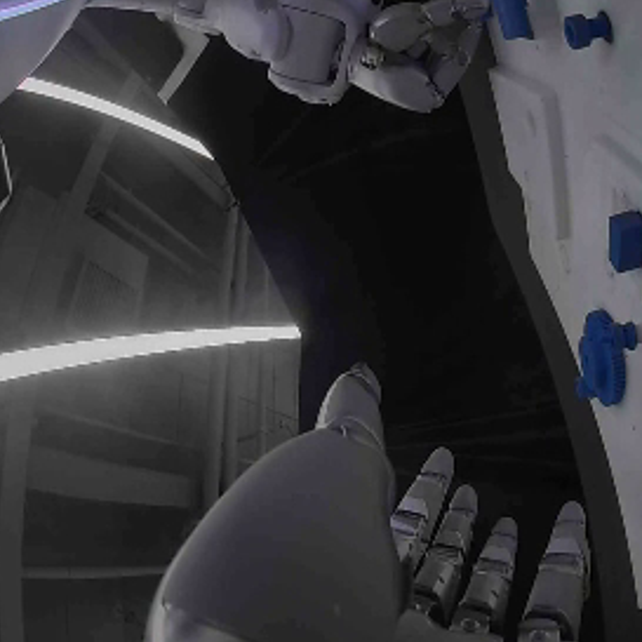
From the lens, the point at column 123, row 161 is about 2.41 metres away.
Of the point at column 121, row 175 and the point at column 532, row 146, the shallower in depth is the point at column 532, row 146.
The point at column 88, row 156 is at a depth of 2.14 metres.
